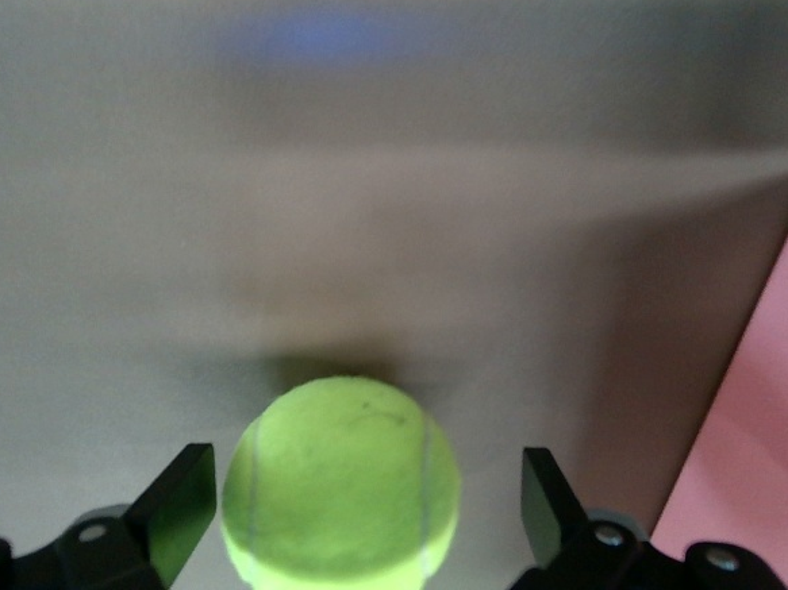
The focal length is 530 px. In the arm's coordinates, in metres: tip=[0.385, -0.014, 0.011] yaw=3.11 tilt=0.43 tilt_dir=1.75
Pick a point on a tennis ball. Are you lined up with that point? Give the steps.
Tennis ball: pixel (341, 478)
Going straight down, the gripper lands at: (370, 415)
Gap right in the picture ≈ -0.008 m
Gap up in the picture ≈ 0.026 m (as if seen from straight overhead; perspective puts the point's pixel below the landing spot)
Picture right, in the arm's axes = (cos(yaw), sin(yaw)) = (cos(3.11), sin(3.11)) = (-1.000, 0.032)
Picture up, in the arm's axes = (-sin(yaw), cos(yaw)) = (-0.032, -1.000)
Move = gap right × picture right + gap up × picture up = -0.008 × (-1.000, 0.032) + 0.026 × (-0.032, -1.000) = (0.007, -0.026) m
Goal = tip + move = (0.385, -0.014) + (0.007, -0.026) = (0.392, -0.040) m
Length of the move = √(0.007² + (-0.026)²) = 0.027 m
Lined up (within 0.02 m)? 0.027 ≥ 0.02, so no
